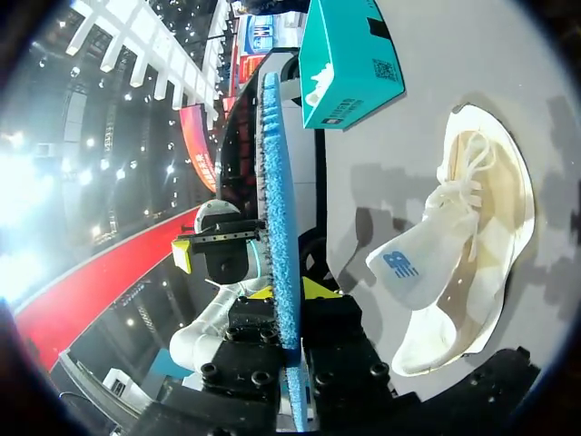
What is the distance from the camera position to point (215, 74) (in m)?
4.93

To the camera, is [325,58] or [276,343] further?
[325,58]

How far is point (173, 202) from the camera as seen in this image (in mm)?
4801

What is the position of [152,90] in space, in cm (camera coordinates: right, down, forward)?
(-391.7, -325.6, 341.9)

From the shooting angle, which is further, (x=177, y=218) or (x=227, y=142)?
(x=177, y=218)

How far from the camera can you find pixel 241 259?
0.875ft

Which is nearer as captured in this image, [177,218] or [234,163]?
[234,163]

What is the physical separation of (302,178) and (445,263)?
255.7 cm

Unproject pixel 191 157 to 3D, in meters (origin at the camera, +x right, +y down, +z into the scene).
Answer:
(-3.038, -1.506, 4.926)

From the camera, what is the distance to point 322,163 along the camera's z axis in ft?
8.59

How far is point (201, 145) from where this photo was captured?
4922 millimetres

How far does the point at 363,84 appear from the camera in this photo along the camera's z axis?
0.855ft

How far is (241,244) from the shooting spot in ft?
0.87

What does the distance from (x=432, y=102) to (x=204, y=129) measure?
610.8 cm

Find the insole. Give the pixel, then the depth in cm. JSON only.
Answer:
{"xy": [277, 201], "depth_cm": 6.5}

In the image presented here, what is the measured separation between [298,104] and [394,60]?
2564 millimetres

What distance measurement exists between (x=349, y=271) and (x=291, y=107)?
2.49 meters

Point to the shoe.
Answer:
(467, 248)

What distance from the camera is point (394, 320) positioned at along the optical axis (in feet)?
1.07
